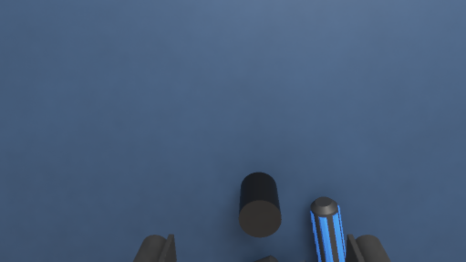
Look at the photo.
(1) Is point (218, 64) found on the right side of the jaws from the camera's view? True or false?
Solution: false
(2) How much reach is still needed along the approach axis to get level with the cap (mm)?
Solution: 23 mm
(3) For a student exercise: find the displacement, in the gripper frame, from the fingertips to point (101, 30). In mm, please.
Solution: left: 85 mm / up: 89 mm / forward: 53 mm
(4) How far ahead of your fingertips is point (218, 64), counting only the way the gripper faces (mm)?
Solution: 54 mm
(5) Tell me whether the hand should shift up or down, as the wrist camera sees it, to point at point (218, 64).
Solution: up
